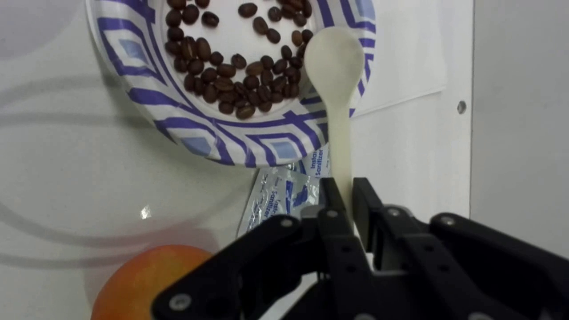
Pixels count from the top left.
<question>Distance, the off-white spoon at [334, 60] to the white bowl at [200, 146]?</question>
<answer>0.088 m</answer>
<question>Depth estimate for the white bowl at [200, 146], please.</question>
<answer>0.172 m</answer>
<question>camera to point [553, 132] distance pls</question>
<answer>0.268 m</answer>
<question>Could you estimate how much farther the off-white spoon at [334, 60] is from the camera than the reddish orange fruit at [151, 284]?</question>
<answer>0.027 m</answer>
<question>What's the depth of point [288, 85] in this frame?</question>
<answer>0.216 m</answer>
